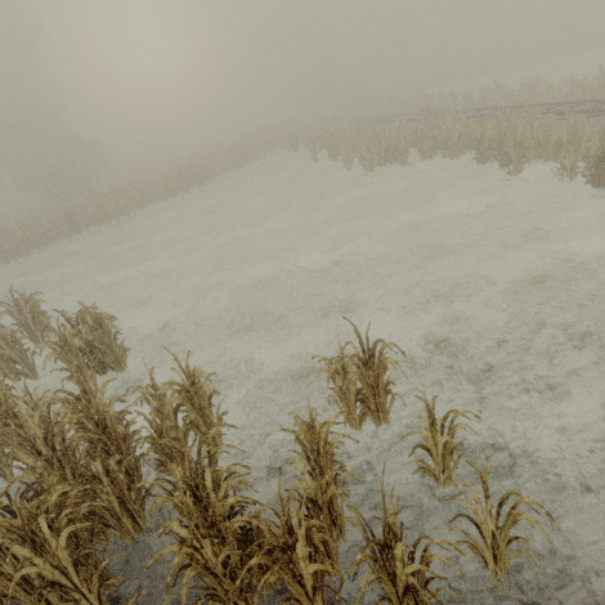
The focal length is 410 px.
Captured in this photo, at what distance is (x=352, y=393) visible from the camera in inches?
221

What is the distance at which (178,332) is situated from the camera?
11.0m

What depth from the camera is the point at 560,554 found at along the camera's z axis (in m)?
3.82

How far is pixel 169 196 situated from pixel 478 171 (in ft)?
74.9

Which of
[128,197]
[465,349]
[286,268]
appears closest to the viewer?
[465,349]

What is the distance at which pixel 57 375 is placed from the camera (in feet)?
34.3

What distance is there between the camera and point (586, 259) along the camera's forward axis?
898 cm

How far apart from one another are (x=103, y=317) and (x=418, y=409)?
6.67m

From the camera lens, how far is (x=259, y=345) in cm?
924

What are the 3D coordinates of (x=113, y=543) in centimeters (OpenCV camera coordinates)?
(-252, 323, 526)

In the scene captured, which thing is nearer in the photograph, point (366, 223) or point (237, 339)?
point (237, 339)

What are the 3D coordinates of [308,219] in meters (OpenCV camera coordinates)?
(0.24, -3.39, 17.58)

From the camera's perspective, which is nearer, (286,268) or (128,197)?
(286,268)

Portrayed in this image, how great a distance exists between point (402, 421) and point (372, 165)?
55.5 feet

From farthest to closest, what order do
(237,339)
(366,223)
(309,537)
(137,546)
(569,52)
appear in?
1. (569,52)
2. (366,223)
3. (237,339)
4. (137,546)
5. (309,537)

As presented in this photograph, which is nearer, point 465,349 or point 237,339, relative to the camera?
point 465,349

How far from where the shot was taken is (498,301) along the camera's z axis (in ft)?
27.4

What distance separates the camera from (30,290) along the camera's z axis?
18654 millimetres

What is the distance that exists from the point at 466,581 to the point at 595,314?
5452 mm

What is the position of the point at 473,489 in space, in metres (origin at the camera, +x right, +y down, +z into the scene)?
(1.45, 1.60, 3.36)

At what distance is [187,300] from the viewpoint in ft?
42.3
